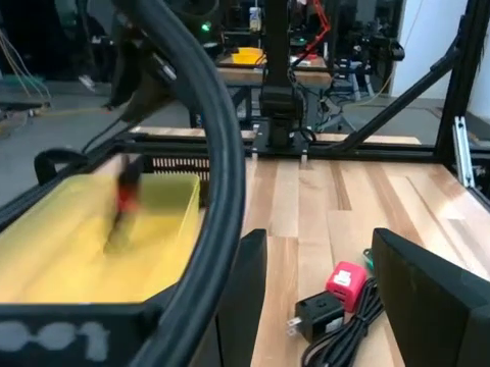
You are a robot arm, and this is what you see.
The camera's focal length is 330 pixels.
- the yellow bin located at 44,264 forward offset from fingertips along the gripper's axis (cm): 23.9
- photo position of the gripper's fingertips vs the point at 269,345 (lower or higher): higher
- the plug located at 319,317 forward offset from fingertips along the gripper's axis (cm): 15.0
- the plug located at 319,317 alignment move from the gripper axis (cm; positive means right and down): (1.3, 16.3)
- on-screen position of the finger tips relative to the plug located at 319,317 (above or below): above
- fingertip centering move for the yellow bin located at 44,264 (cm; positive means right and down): (-30.9, 16.6)
